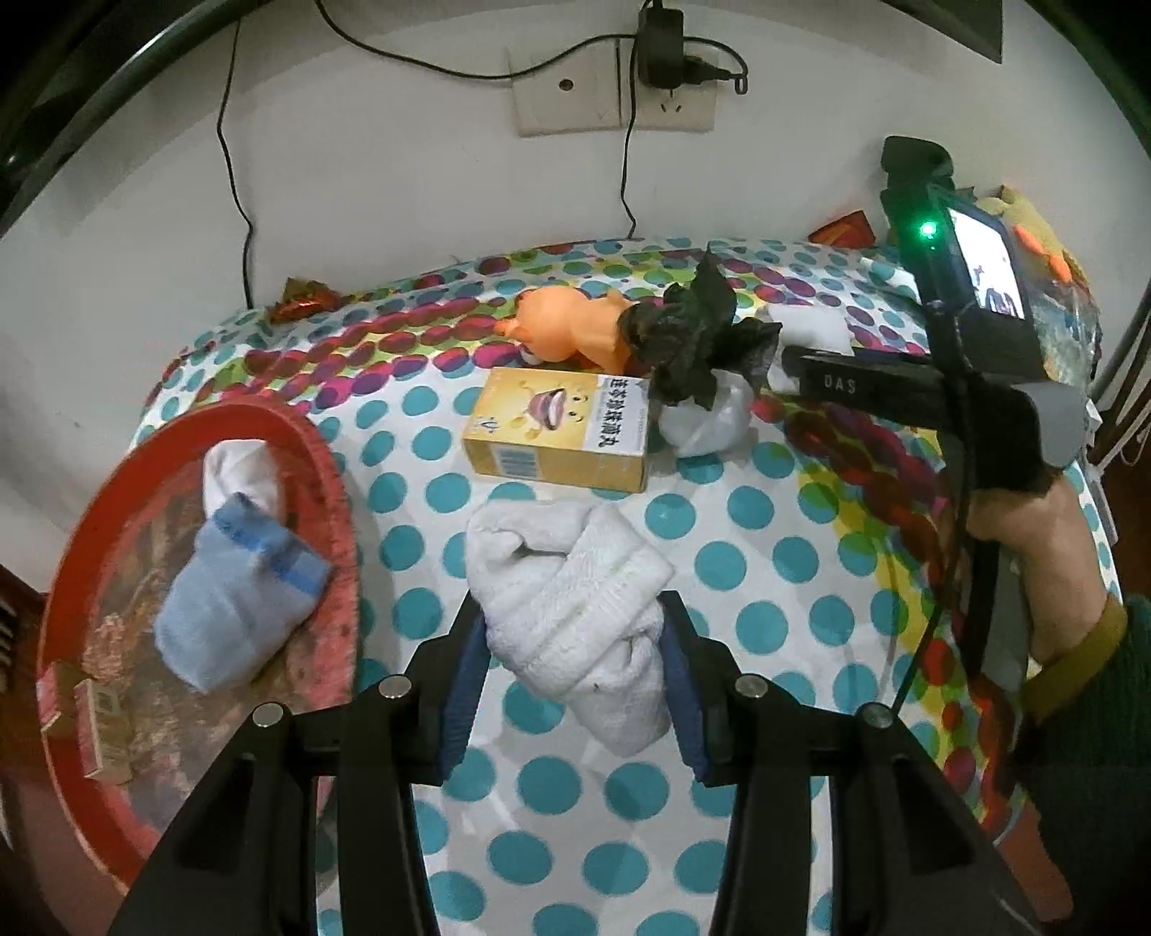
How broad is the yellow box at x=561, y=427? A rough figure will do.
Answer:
about 58 mm
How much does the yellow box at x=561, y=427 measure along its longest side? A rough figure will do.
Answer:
about 85 mm
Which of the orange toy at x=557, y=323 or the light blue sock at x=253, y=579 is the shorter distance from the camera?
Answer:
the light blue sock
